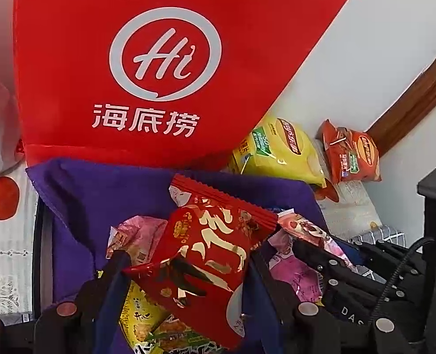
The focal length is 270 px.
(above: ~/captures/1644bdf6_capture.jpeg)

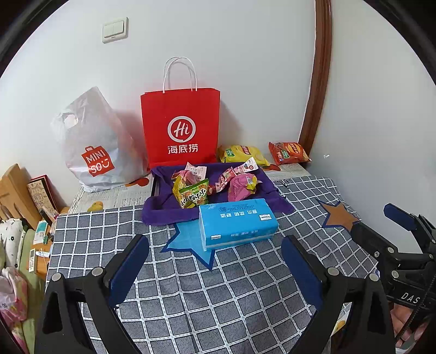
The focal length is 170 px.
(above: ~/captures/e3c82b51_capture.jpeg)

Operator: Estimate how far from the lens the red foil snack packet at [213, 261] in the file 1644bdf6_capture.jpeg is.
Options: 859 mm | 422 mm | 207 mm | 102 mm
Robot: 102 mm
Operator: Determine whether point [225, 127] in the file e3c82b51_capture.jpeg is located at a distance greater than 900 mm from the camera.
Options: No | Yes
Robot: No
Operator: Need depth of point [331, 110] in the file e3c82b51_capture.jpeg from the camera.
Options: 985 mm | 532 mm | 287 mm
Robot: 532 mm
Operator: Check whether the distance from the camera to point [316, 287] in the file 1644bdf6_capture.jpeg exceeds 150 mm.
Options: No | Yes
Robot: Yes
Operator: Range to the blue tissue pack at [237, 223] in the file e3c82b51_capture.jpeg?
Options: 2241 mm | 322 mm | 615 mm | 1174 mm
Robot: 322 mm
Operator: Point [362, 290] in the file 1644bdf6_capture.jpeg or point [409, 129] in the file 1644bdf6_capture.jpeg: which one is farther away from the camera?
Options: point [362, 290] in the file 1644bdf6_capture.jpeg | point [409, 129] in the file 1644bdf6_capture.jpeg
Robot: point [409, 129] in the file 1644bdf6_capture.jpeg
